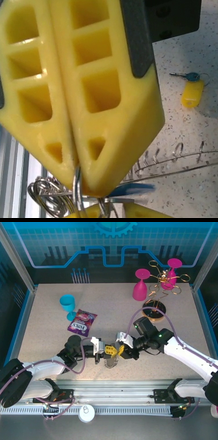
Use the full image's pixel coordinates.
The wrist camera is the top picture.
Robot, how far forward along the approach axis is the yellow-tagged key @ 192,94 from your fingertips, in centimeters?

~20.1 centimeters

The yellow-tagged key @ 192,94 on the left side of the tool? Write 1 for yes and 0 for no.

0

